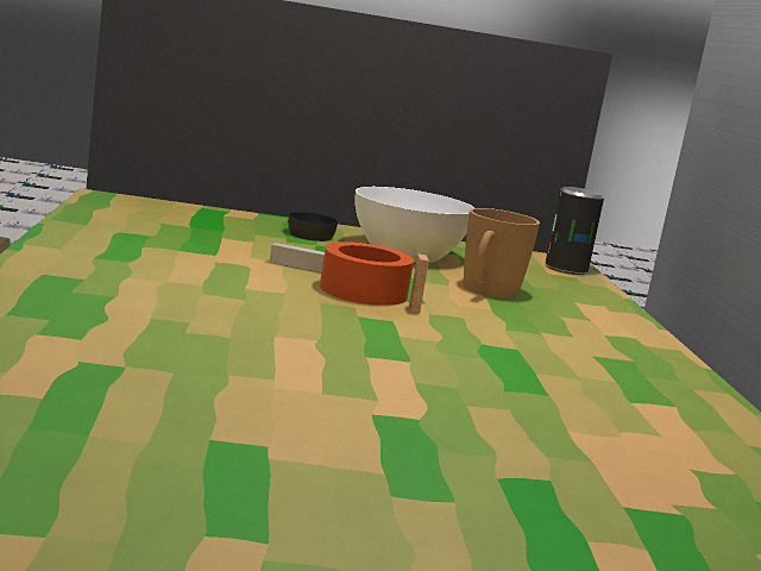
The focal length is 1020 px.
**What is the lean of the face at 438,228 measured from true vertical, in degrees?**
15°

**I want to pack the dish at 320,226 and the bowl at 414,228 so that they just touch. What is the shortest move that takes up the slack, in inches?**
1.3 in

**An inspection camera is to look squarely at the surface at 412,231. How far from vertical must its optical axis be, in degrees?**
70°

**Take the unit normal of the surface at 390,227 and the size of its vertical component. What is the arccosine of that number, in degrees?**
69°

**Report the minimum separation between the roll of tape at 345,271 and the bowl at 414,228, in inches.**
4.5 in

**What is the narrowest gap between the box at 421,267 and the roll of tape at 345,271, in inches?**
0.4 in

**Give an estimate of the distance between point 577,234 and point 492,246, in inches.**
10.2 in

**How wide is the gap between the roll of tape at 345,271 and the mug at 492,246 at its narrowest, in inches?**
3.3 in

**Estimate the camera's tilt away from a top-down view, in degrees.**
76°

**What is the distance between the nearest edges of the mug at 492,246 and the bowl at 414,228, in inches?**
1.7 in

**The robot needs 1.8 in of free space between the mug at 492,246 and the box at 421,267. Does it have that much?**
Yes

